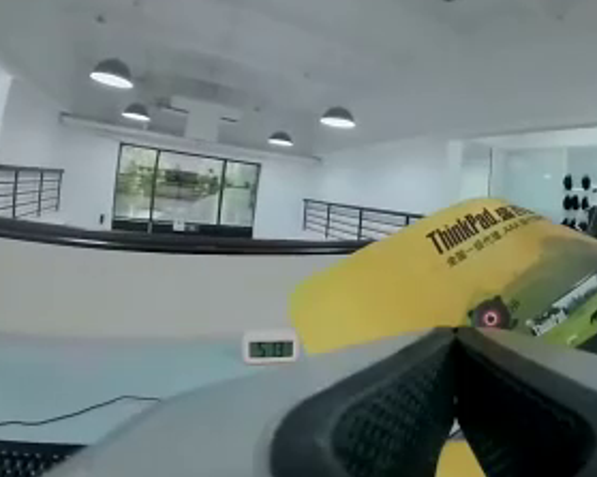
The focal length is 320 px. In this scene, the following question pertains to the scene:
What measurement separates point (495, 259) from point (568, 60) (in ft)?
12.794

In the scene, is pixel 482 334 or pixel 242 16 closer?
pixel 482 334

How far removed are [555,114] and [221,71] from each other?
5.735 metres

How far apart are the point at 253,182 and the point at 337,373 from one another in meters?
7.671

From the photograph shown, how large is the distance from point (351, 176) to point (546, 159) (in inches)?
151.37

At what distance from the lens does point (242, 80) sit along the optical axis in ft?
20.225

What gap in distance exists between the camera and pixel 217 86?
6458mm

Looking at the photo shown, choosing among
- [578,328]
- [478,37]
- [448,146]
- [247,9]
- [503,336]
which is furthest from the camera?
[448,146]

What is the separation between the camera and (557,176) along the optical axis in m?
4.007

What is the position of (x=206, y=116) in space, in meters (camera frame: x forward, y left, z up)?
(6.686, 1.987, 2.368)

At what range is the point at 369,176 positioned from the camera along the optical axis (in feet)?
20.176

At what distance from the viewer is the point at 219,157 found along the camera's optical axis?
7364mm

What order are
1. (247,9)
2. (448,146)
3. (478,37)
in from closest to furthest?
(478,37)
(247,9)
(448,146)

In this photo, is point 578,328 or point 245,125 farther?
point 245,125

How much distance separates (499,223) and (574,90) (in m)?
3.701

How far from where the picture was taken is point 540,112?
8.802ft

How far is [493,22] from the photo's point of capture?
296.8 centimetres

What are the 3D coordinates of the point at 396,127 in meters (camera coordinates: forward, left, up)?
(4.984, -1.543, 1.847)

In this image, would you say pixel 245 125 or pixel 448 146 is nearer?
pixel 448 146

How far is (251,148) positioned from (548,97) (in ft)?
19.010

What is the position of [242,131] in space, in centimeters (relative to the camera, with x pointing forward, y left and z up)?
(698.9, 126.3, 219.8)

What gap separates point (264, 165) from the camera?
7.111m

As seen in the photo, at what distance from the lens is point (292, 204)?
23.681 feet
